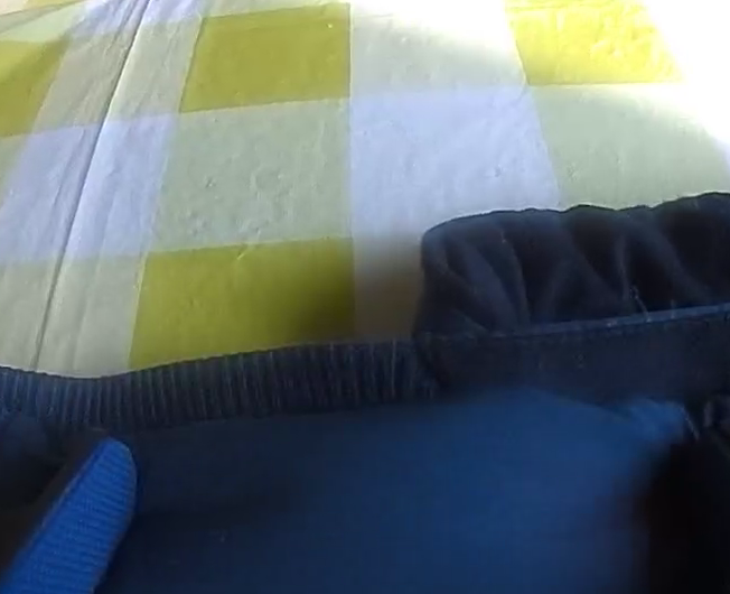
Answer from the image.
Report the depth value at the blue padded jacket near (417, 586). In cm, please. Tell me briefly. Its depth is about 9.8 cm.
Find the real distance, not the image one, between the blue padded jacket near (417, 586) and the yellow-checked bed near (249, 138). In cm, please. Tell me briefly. Roughly 14.8 cm in a straight line.
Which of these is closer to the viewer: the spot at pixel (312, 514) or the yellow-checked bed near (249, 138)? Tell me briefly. The spot at pixel (312, 514) is nearer the lens.
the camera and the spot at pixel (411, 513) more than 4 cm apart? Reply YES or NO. YES.
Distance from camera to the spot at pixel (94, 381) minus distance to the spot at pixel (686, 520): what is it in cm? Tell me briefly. It's 2.9 cm deeper.
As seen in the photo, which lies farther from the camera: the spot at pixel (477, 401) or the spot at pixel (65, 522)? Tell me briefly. The spot at pixel (477, 401) is further away.
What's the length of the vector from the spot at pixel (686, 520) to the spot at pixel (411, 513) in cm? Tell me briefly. Close to 4.7 cm.
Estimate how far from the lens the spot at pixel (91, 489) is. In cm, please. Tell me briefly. Approximately 9.9 cm.
